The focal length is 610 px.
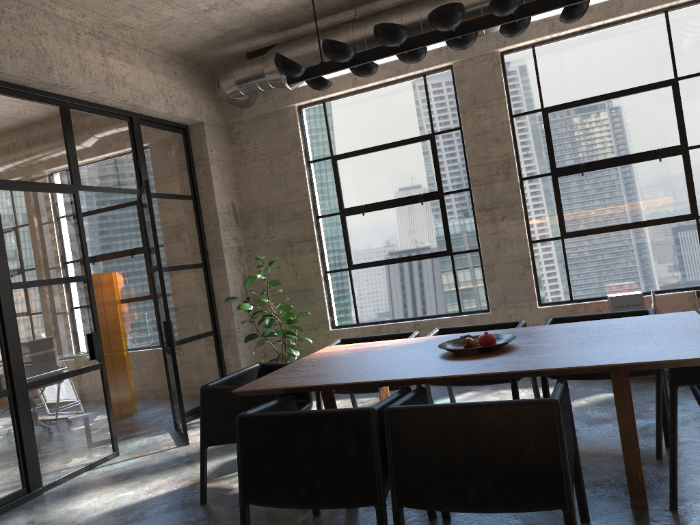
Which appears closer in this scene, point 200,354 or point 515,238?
point 515,238

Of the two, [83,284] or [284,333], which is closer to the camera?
[83,284]

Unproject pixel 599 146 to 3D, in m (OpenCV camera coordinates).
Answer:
(2.34, -1.09, 5.68)

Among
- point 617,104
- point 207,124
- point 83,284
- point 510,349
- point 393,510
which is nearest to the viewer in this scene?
point 393,510

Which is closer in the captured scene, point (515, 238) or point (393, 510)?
point (393, 510)

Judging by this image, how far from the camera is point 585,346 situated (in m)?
3.03

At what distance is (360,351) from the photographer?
400 cm

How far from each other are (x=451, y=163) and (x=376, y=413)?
414cm

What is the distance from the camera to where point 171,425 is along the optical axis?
605 cm

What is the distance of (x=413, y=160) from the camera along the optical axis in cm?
636

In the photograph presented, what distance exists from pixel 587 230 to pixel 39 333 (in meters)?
4.85

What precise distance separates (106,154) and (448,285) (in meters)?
3.56

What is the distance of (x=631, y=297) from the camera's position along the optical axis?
5134mm

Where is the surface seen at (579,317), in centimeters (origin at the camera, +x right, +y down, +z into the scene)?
(160, 38, 423)

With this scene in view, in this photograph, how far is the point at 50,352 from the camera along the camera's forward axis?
15.5 ft

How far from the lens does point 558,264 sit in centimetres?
589

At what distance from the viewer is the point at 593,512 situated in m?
2.88

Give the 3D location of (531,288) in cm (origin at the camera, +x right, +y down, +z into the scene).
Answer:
(177, 26, 592)

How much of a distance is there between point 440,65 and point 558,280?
2431mm

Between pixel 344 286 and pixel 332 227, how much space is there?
66 centimetres

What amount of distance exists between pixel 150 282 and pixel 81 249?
2608mm

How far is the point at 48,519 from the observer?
3924 millimetres

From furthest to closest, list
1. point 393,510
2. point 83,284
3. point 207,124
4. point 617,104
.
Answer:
point 207,124, point 617,104, point 83,284, point 393,510
